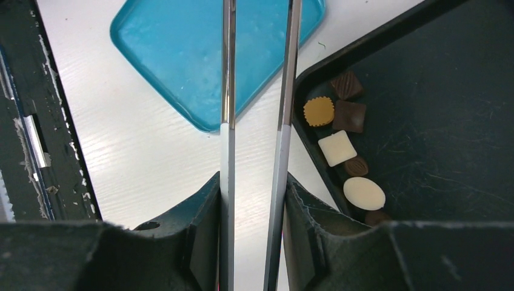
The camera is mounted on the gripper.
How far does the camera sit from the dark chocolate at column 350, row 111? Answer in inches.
Around 9.6in
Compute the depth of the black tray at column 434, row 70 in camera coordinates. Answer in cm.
Around 24.4cm
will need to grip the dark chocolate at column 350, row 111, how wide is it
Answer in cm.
Around 2.7cm
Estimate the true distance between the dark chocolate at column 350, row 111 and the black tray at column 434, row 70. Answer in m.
Around 0.089m
